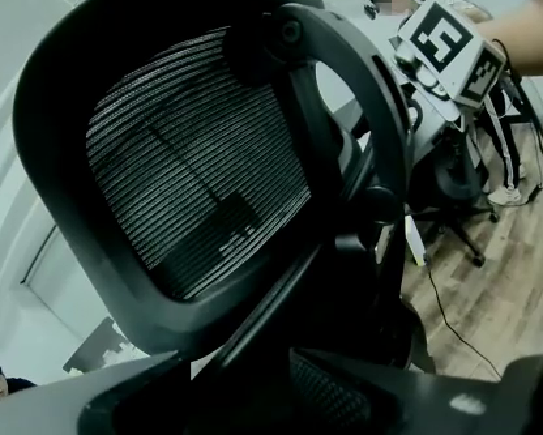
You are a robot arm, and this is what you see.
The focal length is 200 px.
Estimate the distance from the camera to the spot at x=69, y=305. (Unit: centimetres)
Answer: 93 centimeters
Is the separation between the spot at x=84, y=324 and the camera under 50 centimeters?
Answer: no
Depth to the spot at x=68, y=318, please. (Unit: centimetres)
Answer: 92 centimeters
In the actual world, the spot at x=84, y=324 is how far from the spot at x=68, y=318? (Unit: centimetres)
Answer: 15 centimeters
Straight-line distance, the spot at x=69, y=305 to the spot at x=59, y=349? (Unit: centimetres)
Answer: 37 centimeters
